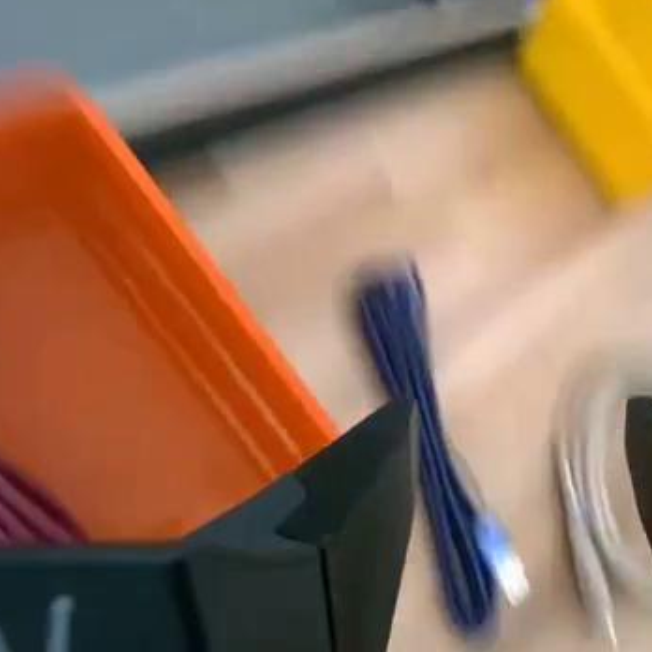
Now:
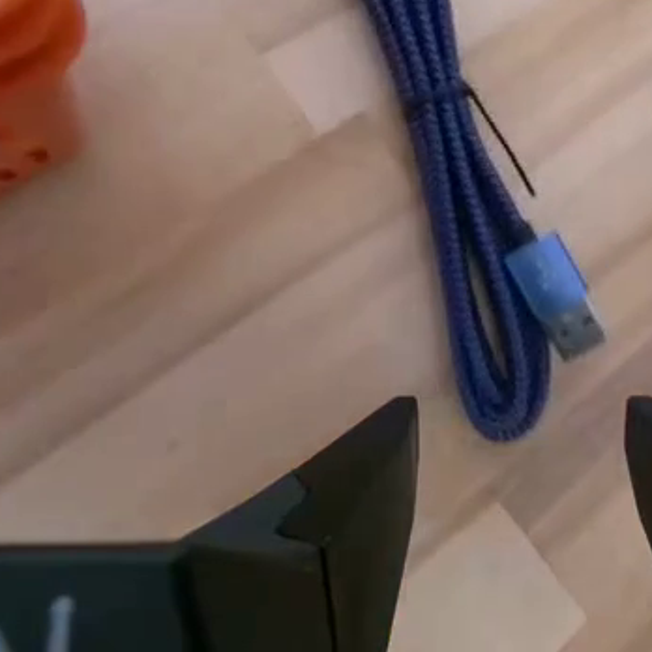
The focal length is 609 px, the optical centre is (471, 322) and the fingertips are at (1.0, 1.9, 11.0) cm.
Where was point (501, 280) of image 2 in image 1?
[465, 533]
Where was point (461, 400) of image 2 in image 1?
[447, 617]
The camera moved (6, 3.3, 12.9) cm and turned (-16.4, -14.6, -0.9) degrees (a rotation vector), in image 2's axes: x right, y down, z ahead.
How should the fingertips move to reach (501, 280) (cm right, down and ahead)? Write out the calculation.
Same point in image 1: (465, 533)
Lens distortion: small
Corrected for the turn = (465, 533) rotated by (16.4, 14.6, 0.9) degrees = (618, 354)
Parallax in x = 618 - 501 = 117 px
Pixels from centre = 618 - 471 = 147 px
Depth = (focal length * move right - pixels from centre * move ahead) / parallax = (609 * 6 - 147 * 12.9) / 117 = (3654 - 1896.3) / 117 = 1757.7 / 117 = 15.0 cm
Right of the camera = (x - centre x) * depth / focal length = (501 - 471) * 15.0 / 609 = 0.7 cm
Down from the camera = (y - centre y) * depth / focal length = (280 - 322) * 15.0 / 609 = -1.0 cm
Offset = (right, down, depth) - fingertips = (0.7, -1.0, 15.0) - (1.0, 1.9, 11.0) = (-0.3, -2.9, 4.0) cm
Is that point where the fingertips would close? no
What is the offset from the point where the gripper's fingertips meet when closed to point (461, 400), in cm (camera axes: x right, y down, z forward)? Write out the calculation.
Same point in image 1: (447, 617)
Lens distortion: small
Corrected for the turn = (447, 617) rotated by (16.4, 14.6, 0.9) degrees = (597, 427)
Parallax in x = 597 - 461 = 136 px
Pixels from centre = 597 - 471 = 126 px
Depth = (focal length * move right - pixels from centre * move ahead) / parallax = (609 * 6 - 126 * 12.9) / 136 = (3654 - 1625.4) / 136 = 2028.6 / 136 = 14.9 cm
Right of the camera = (x - centre x) * depth / focal length = (461 - 471) * 14.9 / 609 = -0.2 cm
Down from the camera = (y - centre y) * depth / focal length = (400 - 322) * 14.9 / 609 = 1.9 cm
Offset = (right, down, depth) - fingertips = (-0.2, 1.9, 14.9) - (1.0, 1.9, 11.0) = (-1.2, 0.0, 3.9) cm
Is that point where the fingertips would close? no
